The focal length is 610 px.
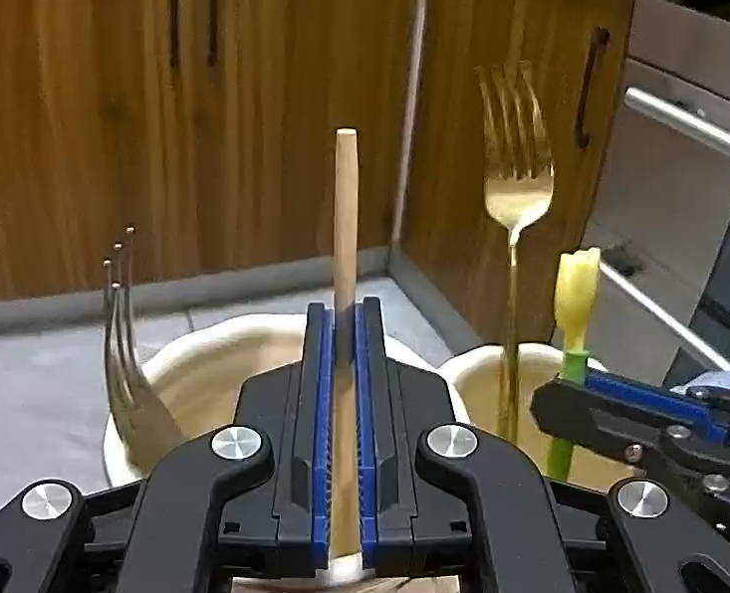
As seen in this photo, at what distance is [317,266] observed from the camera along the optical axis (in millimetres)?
1251

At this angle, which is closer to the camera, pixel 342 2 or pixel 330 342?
pixel 330 342

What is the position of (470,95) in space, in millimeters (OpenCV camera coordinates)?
(171, -317, 930)

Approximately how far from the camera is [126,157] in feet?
3.09

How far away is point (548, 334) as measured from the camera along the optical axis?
882 mm

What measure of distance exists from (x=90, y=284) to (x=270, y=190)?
0.38 m

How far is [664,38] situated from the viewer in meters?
0.57

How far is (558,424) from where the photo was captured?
0.18 m

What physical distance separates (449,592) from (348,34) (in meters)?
0.98

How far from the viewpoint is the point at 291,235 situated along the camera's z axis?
1.18 m

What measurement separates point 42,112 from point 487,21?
2.324 feet

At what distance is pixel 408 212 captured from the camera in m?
1.21

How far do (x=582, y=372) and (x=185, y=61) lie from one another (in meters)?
0.87

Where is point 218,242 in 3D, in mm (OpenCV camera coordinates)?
(-271, -96, 1116)

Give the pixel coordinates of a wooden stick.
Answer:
(345,233)

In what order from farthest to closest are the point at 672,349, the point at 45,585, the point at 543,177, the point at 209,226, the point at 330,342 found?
the point at 209,226 > the point at 672,349 > the point at 543,177 > the point at 330,342 > the point at 45,585

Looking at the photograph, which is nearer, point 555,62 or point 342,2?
point 555,62

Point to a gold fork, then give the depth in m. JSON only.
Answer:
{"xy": [514, 193], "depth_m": 0.223}

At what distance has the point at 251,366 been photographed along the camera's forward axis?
16.7cm
